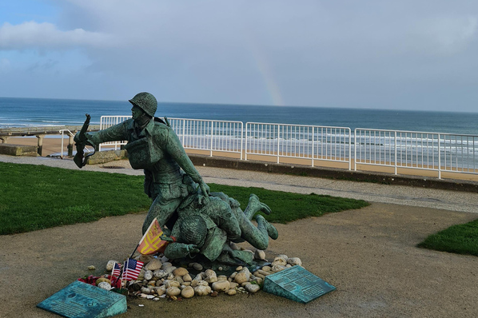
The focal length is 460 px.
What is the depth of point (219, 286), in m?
4.27
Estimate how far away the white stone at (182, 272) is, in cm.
452.7
